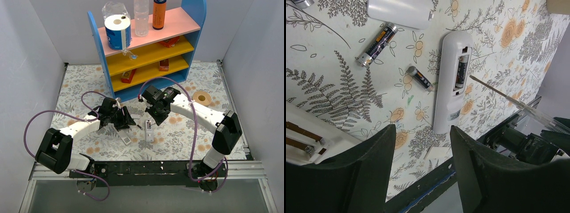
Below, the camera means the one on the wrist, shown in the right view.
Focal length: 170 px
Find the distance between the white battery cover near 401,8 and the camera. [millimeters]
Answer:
It's 143 millimeters away.
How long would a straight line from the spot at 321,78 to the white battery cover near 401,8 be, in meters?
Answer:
Approximately 0.085 meters.
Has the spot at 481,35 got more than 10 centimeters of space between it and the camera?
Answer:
yep
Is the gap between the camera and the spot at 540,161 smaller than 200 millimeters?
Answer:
nope
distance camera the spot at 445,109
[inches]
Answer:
I'd estimate 9.1 inches.
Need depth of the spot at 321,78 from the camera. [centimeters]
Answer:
13.1 centimeters, roughly.
